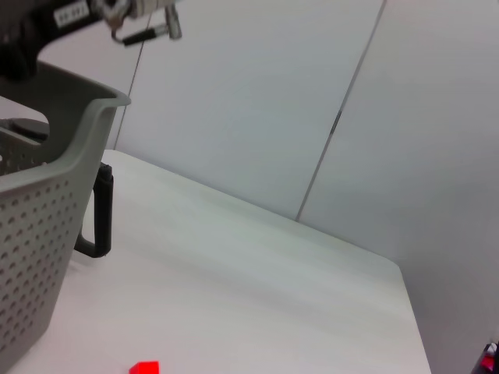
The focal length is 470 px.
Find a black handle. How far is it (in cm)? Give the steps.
Location: (104, 181)
Endpoints: (89, 256), (113, 180)
Size in the image = √((113 - 89)² + (256 - 180)²) = 80 px
Actual size ≈ 7.9 cm
Depth = focal length × actual size / size in the image = 470 × 7.9 / 80 = 46.4 cm
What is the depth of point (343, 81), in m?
0.820
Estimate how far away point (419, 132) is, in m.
0.805
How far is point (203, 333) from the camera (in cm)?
43.8
